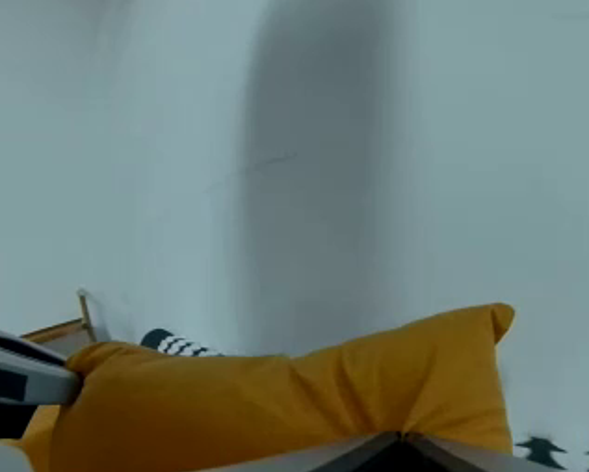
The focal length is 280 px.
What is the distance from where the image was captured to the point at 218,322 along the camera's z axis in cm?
57.6

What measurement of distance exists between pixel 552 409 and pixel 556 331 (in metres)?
0.079

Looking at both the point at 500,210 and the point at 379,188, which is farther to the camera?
the point at 379,188

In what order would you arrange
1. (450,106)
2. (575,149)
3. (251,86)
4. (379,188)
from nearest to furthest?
(575,149), (450,106), (379,188), (251,86)

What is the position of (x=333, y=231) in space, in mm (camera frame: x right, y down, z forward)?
(45, -6, 340)

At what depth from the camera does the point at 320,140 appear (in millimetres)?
354

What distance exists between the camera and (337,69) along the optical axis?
33.5 centimetres

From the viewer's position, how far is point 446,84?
0.239m

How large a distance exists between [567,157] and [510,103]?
7.0cm

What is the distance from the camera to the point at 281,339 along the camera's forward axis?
1.386 ft

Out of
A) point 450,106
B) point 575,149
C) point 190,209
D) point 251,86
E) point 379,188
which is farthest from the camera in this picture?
point 190,209

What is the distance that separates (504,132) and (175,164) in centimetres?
64.5

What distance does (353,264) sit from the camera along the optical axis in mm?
317

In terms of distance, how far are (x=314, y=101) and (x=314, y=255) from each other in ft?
0.630

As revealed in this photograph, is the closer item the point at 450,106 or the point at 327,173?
the point at 450,106

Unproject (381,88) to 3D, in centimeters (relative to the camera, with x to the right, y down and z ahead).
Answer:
(8.2, -16.2, 29.1)

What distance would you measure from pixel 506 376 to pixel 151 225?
89.0 cm

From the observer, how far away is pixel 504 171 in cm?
20.0

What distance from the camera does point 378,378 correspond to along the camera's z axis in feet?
0.380

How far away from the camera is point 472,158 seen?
0.221m

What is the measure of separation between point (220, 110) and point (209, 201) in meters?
0.159

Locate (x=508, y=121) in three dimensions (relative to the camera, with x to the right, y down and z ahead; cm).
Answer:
(17.1, -11.2, 19.8)

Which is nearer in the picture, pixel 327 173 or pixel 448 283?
pixel 448 283
